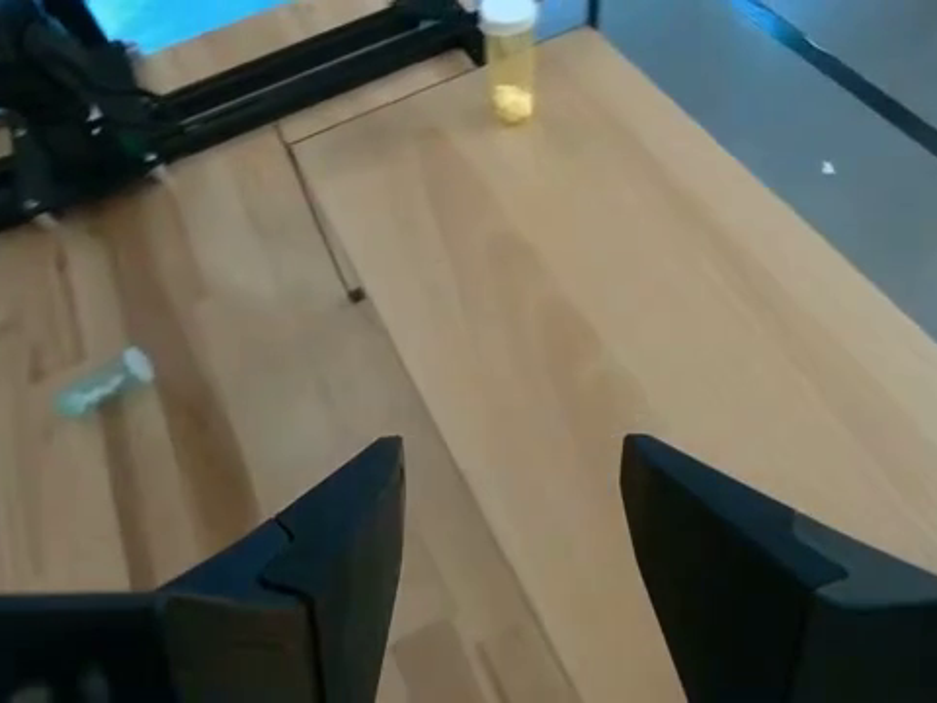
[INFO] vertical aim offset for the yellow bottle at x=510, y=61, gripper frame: up 8 cm
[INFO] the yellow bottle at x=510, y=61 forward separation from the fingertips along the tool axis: 25 cm
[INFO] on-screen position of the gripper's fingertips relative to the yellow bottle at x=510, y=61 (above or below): below
